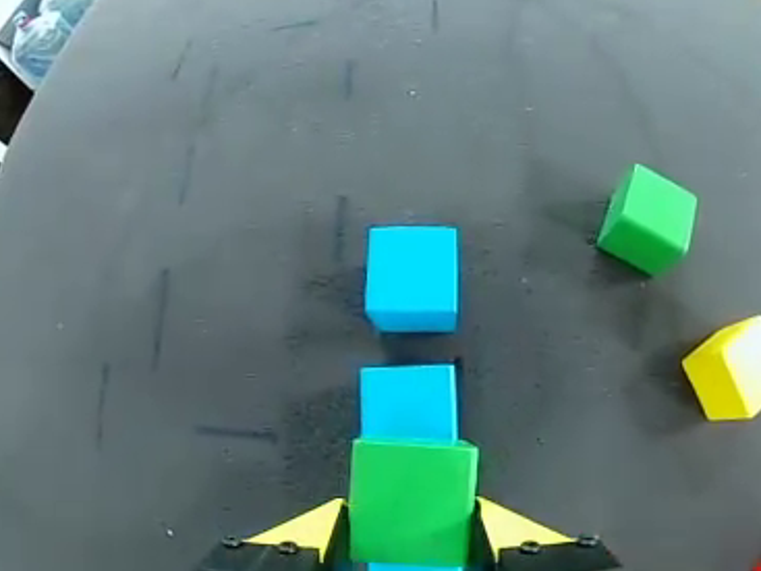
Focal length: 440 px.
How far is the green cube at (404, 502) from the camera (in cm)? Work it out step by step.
Actual size: about 2.9 cm
Edge pixels: (348, 500), (473, 505)
Size in pixels = sqrt((473 - 348)^2 + (505 - 500)^2) = 125 px
Depth = focal length * actual size / size in pixels = 440 * 2.9 / 125 = 10.2 cm
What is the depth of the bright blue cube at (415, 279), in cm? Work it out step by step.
Actual size: about 3.0 cm
Edge pixels: (368, 279), (459, 279)
Size in pixels = 459 - 368 = 91 px
Depth = focal length * actual size / size in pixels = 440 * 3.0 / 91 = 14.5 cm
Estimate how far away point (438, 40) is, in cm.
20.1
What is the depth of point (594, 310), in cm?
16.6
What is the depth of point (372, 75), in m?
0.197
